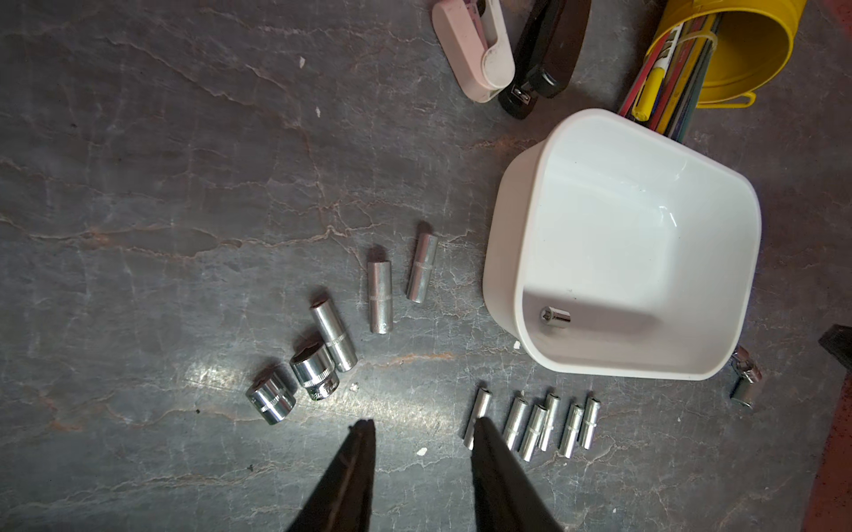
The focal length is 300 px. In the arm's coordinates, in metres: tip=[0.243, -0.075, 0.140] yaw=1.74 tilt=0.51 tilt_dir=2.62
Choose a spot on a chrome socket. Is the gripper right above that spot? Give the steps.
Chrome socket: at (341, 350)
Going straight down, the gripper lands at: (362, 322)
Offset right in the picture ~ -0.016 m
Offset up in the picture ~ -0.014 m
Picture right, in the arm's axes = (cos(yaw), sin(yaw)) = (cos(1.74), sin(1.74)) = (-0.168, 0.986)
Picture up, in the arm's axes = (-sin(yaw), cos(yaw)) = (-0.986, -0.168)
Move = offset right * picture right + offset up * picture up = -0.016 * (-0.168, 0.986) + (-0.014) * (-0.986, -0.168) = (0.016, -0.013) m
New position = tip + move = (0.243, -0.075) + (0.016, -0.013) = (0.259, -0.088) m
Distance to move = sqrt(0.016**2 + (-0.013)**2) = 0.021 m
Lined up (within 0.02 m)? 0.021 >= 0.02, so no
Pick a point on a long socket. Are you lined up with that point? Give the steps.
Long socket: at (483, 396)
Going straight down, the gripper lands at: (362, 322)
Offset right in the picture ~ 0.098 m
Offset up in the picture ~ -0.067 m
Picture right, in the arm's axes = (cos(yaw), sin(yaw)) = (cos(1.74), sin(1.74)) = (-0.168, 0.986)
Picture up, in the arm's axes = (-sin(yaw), cos(yaw)) = (-0.986, -0.168)
Move = offset right * picture right + offset up * picture up = 0.098 * (-0.168, 0.986) + (-0.067) * (-0.986, -0.168) = (0.050, 0.108) m
New position = tip + move = (0.243, -0.075) + (0.050, 0.108) = (0.293, 0.033) m
Distance to move = sqrt(0.050**2 + 0.108**2) = 0.119 m
Lined up (within 0.02 m)? 0.119 >= 0.02, so no
